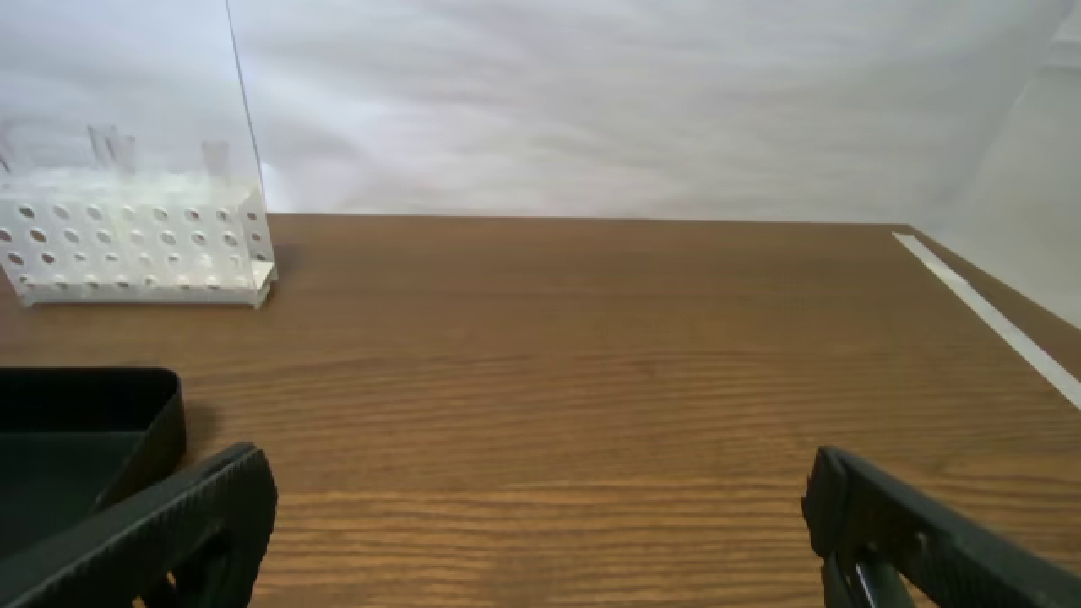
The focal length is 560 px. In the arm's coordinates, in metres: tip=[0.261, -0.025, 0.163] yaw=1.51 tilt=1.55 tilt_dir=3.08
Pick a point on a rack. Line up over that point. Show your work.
Rack: at (137, 252)
Spot straight below the gripper: below the picture
Offset right in the picture ≈ -0.306 m
Offset up in the picture ≈ 0.307 m
Picture right, in the arm's axes = (cos(yaw), sin(yaw)) = (cos(1.51), sin(1.51)) = (0.061, 0.998)
Picture up, in the arm's axes = (-sin(yaw), cos(yaw)) = (-0.998, 0.061)
Move = offset right · picture right + offset up · picture up = -0.306 · (0.061, 0.998) + 0.307 · (-0.998, 0.061) = (-0.325, -0.287) m
Target = tip + move = (0.261, -0.025) + (-0.325, -0.287) = (-0.064, -0.312) m
Distance to move = √((-0.325)² + (-0.287)²) = 0.434 m
Lined up already (within 0.02 m)? 0.434 ≥ 0.02, so no
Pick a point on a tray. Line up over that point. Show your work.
Tray: at (85, 429)
Spot straight below the gripper: below the picture
Offset right in the picture ≈ -0.259 m
Offset up in the picture ≈ 0.167 m
Picture right, in the arm's axes = (cos(yaw), sin(yaw)) = (cos(1.51), sin(1.51)) = (0.061, 0.998)
Picture up, in the arm's axes = (-sin(yaw), cos(yaw)) = (-0.998, 0.061)
Move = offset right · picture right + offset up · picture up = -0.259 · (0.061, 0.998) + 0.167 · (-0.998, 0.061) = (-0.182, -0.248) m
Target = tip + move = (0.261, -0.025) + (-0.182, -0.248) = (0.079, -0.273) m
Distance to move = √((-0.182)² + (-0.248)²) = 0.308 m
Lined up already (within 0.02 m)? 0.308 ≥ 0.02, so no
